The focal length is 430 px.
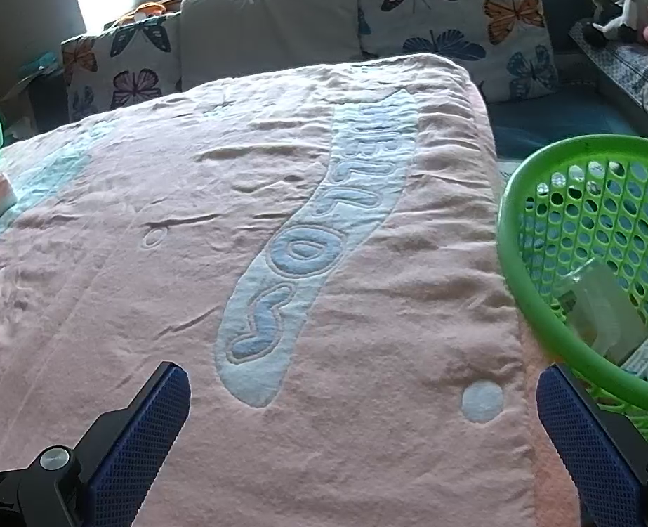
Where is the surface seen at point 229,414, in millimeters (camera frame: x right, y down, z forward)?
(-52, 81, 220)

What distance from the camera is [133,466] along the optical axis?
0.08m

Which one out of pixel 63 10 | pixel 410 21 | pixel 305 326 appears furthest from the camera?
pixel 63 10

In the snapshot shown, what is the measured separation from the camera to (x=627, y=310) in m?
0.33

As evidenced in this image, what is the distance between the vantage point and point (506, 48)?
1.03m

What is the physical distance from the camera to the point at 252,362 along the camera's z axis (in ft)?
0.80

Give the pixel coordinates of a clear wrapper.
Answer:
[606,308]

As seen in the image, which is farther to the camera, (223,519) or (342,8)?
(342,8)

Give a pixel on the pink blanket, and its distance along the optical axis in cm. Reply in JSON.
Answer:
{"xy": [290, 284], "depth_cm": 28.6}

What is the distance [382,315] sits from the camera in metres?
0.25

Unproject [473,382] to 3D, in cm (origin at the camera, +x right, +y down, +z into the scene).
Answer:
(7.4, 6.0, 20.2)

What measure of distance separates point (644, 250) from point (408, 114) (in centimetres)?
29.1

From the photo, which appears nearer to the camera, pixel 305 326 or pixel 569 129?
pixel 305 326

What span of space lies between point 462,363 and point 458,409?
2.5cm

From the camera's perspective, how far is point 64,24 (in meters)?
1.36

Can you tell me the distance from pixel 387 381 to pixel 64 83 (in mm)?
1719

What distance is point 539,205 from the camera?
331mm

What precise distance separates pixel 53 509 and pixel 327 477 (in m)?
0.15

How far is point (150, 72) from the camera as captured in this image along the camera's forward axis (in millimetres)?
1232
